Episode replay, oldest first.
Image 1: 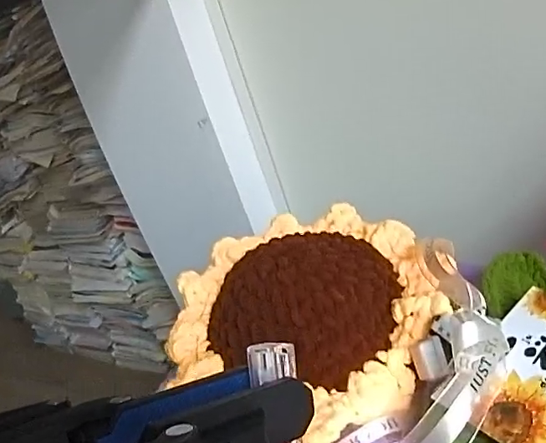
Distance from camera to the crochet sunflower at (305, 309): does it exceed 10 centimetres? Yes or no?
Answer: Yes.
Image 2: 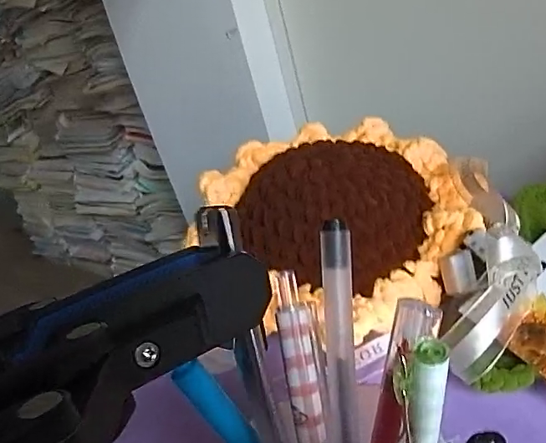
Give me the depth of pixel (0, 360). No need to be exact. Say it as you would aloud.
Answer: Eleven centimetres.
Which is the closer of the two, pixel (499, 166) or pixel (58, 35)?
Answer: Pixel (499, 166).
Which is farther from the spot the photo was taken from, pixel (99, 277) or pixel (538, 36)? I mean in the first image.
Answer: Pixel (99, 277).
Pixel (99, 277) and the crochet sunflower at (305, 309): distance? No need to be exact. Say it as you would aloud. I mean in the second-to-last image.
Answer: Ninety-eight centimetres.
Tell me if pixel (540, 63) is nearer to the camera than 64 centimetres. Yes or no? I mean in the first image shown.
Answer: Yes.
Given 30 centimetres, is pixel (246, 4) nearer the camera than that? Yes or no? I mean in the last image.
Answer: No.
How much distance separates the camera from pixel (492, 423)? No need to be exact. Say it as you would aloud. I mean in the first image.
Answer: Twenty-three centimetres.
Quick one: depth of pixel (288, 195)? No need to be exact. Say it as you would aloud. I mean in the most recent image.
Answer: Thirty-one centimetres.
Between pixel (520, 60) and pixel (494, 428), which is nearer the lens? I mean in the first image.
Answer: Pixel (494, 428).
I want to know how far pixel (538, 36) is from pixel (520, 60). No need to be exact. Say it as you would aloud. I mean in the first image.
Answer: Three centimetres.
